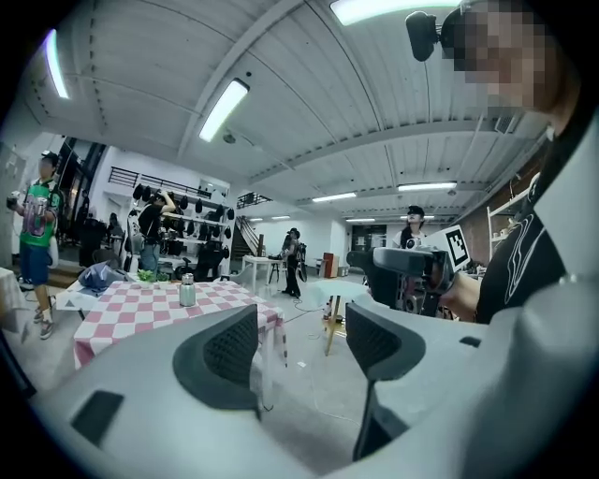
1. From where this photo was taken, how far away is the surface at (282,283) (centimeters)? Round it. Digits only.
396
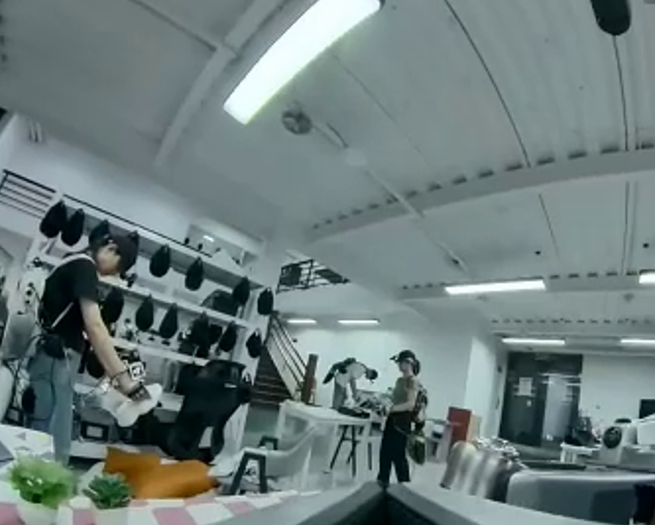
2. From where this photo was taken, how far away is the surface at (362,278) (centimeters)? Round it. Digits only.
449
